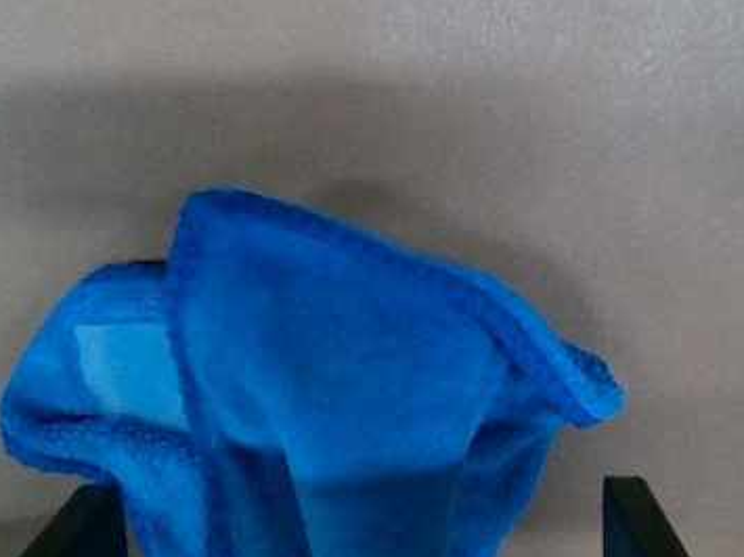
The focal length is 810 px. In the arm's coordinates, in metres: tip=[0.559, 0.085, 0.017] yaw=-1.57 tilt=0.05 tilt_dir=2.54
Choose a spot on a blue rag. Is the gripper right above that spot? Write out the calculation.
Blue rag: pixel (321, 411)
Spot straight below the gripper: (364, 495)
Error right in the picture ≈ -0.005 m
Error up in the picture ≈ 0.024 m
Picture right, in the arm's axes = (cos(yaw), sin(yaw)) = (cos(-1.57), sin(-1.57)) = (0.001, -1.000)
Picture up, in the arm's axes = (-sin(yaw), cos(yaw)) = (1.000, 0.001)
Move = error right · picture right + error up · picture up = -0.005 · (0.001, -1.000) + 0.024 · (1.000, 0.001) = (0.024, 0.005) m
Goal = tip + move = (0.559, 0.085) + (0.024, 0.005) = (0.583, 0.090) m
Length of the move = √(0.024² + 0.005²) = 0.025 m
Lined up (within 0.02 m)? 0.025 ≥ 0.02, so no
